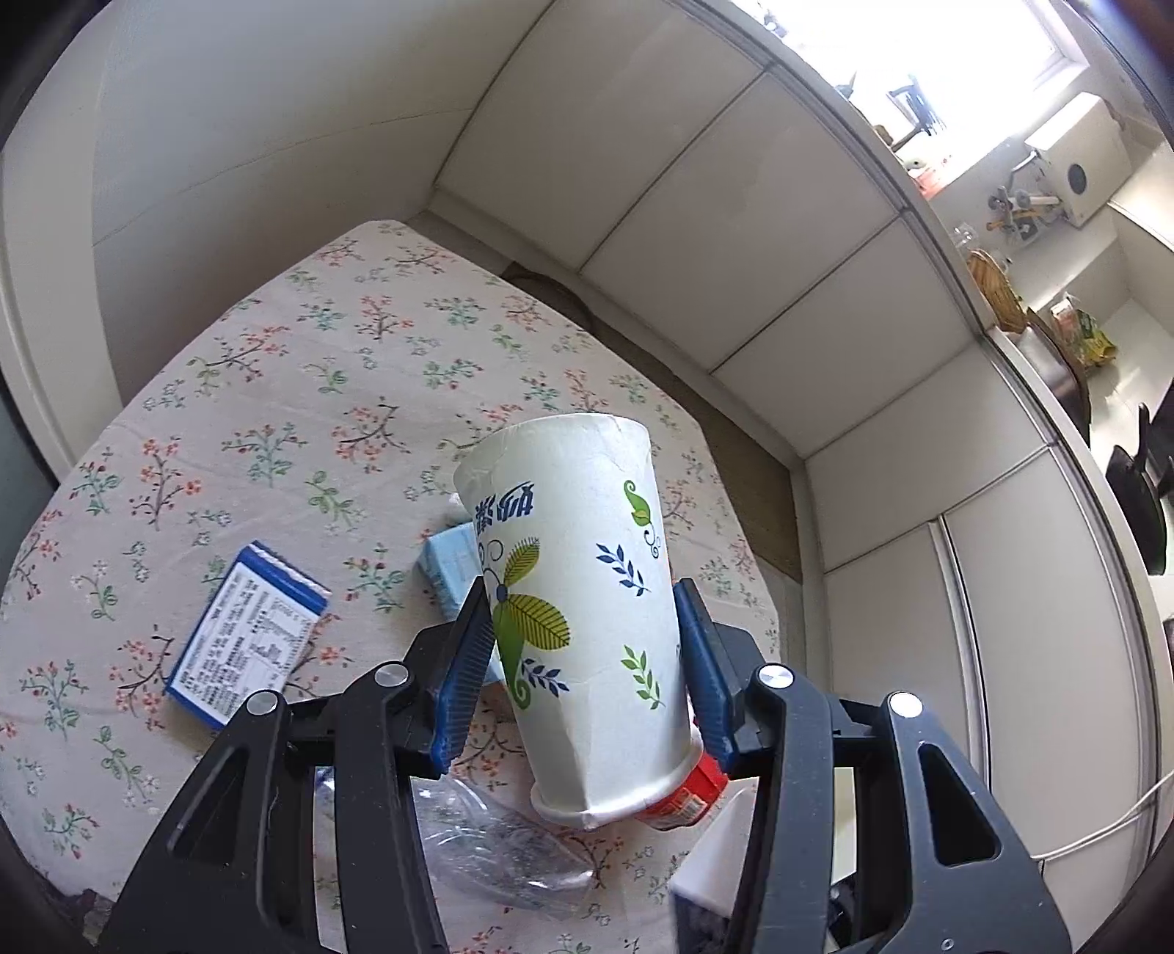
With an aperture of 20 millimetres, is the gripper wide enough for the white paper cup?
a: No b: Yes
a
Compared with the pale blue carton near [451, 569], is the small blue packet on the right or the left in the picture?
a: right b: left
b
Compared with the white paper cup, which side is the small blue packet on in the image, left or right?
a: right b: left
b
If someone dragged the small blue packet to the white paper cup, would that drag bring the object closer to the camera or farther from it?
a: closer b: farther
a
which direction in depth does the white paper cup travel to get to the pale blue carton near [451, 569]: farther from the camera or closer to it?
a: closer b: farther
b
